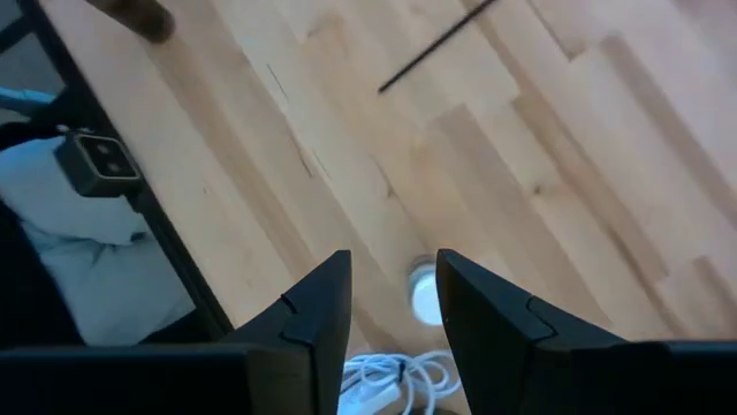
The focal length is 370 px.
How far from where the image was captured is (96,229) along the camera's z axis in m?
0.351

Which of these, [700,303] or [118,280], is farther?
[118,280]

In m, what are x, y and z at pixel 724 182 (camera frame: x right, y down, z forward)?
(0.276, -0.016, 0.286)

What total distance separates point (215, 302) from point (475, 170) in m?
0.254

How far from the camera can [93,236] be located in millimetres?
352

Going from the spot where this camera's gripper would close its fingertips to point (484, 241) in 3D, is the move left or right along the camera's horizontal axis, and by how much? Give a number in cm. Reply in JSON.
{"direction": "right", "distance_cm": 8.6}

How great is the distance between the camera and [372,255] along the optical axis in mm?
319

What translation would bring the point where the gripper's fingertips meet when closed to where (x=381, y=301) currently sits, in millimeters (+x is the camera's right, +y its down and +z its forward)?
(2, 64, 208)

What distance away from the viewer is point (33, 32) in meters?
0.356

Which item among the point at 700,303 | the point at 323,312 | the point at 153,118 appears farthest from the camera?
the point at 153,118

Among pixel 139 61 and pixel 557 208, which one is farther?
pixel 139 61

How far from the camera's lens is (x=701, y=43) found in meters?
0.288

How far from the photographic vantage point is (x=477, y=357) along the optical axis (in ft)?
0.273

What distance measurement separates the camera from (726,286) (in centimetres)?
28.6

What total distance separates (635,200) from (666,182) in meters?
0.027

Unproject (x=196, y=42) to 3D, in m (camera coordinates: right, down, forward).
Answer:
(-0.155, -0.147, 0.338)

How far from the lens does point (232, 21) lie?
1.094ft

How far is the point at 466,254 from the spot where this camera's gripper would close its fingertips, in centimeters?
21.4

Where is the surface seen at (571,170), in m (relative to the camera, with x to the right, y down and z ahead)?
(0.165, -0.027, 0.300)

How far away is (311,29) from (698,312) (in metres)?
0.389

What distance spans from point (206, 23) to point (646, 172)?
1.292 ft

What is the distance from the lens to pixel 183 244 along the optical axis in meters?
0.339

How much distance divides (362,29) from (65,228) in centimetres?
33.7

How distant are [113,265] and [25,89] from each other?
190 millimetres

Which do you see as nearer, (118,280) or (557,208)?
(557,208)

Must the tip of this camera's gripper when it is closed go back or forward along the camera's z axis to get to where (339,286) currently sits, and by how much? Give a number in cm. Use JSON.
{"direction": "back", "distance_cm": 2.8}

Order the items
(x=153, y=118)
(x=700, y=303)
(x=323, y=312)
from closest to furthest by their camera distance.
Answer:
(x=323, y=312) < (x=700, y=303) < (x=153, y=118)
